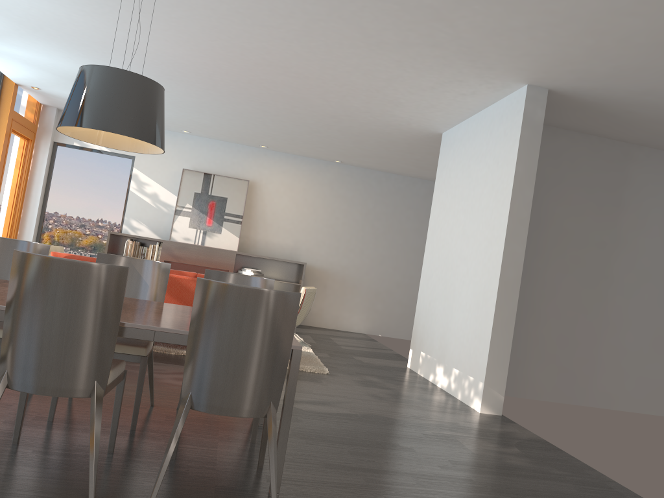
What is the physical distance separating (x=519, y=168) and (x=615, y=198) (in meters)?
2.06

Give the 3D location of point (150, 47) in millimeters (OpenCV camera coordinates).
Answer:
(-1944, -2106, 6168)

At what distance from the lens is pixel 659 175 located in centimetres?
691

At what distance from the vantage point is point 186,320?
303 centimetres

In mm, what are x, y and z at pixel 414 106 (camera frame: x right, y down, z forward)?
(971, -1613, 6755)

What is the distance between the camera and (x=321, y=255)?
10926 millimetres

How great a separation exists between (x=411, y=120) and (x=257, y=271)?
4.22 meters

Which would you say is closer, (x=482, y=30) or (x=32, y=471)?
(x=32, y=471)

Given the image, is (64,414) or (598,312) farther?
(598,312)

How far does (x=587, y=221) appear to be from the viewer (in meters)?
6.73

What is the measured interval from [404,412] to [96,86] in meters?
3.47

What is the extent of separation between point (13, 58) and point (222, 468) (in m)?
6.71

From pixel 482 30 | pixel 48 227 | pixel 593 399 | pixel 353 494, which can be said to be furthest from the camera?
pixel 48 227

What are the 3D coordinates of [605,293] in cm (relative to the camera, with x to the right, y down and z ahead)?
(321, 58, 676)

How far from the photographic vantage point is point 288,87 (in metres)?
6.80

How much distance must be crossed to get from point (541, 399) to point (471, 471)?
3429 millimetres

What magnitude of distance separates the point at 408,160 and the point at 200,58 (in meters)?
4.48

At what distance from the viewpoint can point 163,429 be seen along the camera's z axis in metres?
3.42

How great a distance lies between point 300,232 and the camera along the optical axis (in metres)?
10.9

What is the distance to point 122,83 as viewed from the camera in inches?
117

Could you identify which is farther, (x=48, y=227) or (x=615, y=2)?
(x=48, y=227)

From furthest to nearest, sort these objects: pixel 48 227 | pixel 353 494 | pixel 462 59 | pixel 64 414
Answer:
1. pixel 48 227
2. pixel 462 59
3. pixel 64 414
4. pixel 353 494

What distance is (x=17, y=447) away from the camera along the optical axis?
280cm
